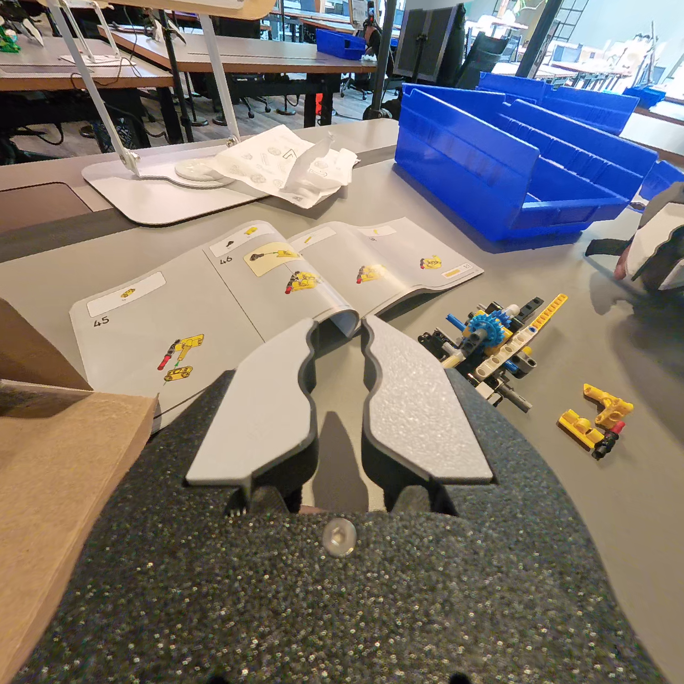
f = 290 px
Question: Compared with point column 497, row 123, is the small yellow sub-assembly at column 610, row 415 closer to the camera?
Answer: Yes.

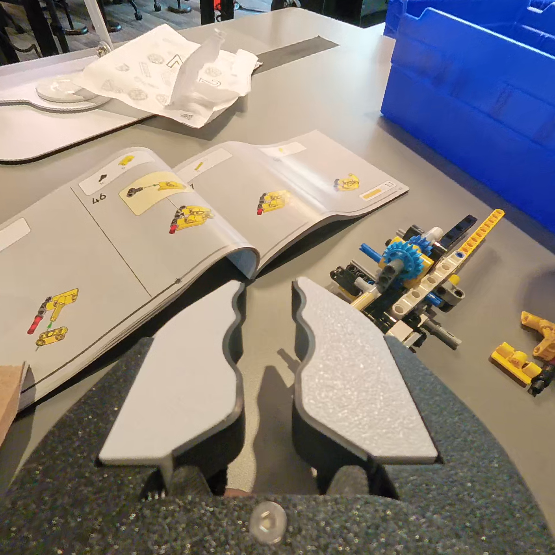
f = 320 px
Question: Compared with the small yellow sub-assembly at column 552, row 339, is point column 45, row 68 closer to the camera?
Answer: No.

